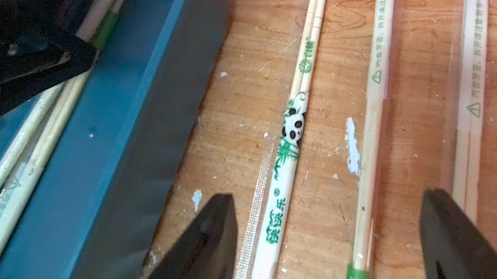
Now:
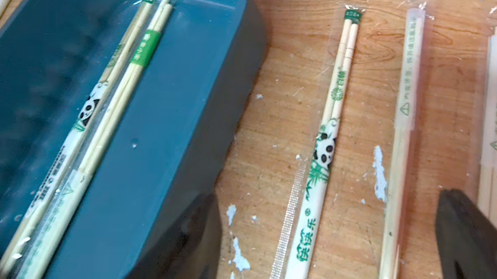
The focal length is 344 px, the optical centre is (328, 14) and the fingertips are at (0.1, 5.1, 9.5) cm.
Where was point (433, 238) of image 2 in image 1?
[409, 209]
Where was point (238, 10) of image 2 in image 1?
out of view
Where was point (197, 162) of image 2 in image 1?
[152, 147]
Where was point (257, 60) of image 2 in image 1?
[219, 36]
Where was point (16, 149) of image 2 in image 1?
out of view
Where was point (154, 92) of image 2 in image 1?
[111, 77]
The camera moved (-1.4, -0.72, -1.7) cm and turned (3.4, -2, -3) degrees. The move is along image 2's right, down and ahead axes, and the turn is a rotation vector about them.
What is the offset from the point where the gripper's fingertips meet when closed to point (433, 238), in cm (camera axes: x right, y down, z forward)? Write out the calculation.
Same point in image 1: (409, 209)
Lens distortion: small
Without the rotation = (409, 209) rotated by (-3.4, 2, 3) degrees = (414, 243)
Parallax in x = 414 - 433 = -19 px
Pixels from centre = 414 - 328 = 86 px
Depth = (focal length · move right - pixels from centre · move ahead) / parallax = (344 · (-1.4) - 86 · (-1.7)) / (-19) = (-481.6 - (-146.2)) / (-19) = -335.4 / (-19) = 17.7 cm
Right of the camera ≈ 5.4 cm
Down from the camera ≈ 10.8 cm
From the fingertips = (right, down, depth) - fingertips = (5.4, 10.8, 17.7) - (0.1, 5.1, 9.5) = (5.3, 5.7, 8.2) cm
Between the fingers? no
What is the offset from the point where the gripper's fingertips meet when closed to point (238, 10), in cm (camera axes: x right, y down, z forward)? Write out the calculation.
Same point in image 1: out of view, so can't triangulate
Depth ≈ 19.1 cm
Right of the camera = (x - centre x) · depth / focal length = (238 - 328) · 19.1 / 344 = -5.0 cm
Down from the camera = (y - centre y) · depth / focal length = (10 - 14) · 19.1 / 344 = -0.2 cm
From the fingertips = (right, down, depth) - fingertips = (-5.0, -0.2, 19.1) - (0.1, 5.1, 9.5) = (-5.1, -5.3, 9.6) cm
Between the fingers? no
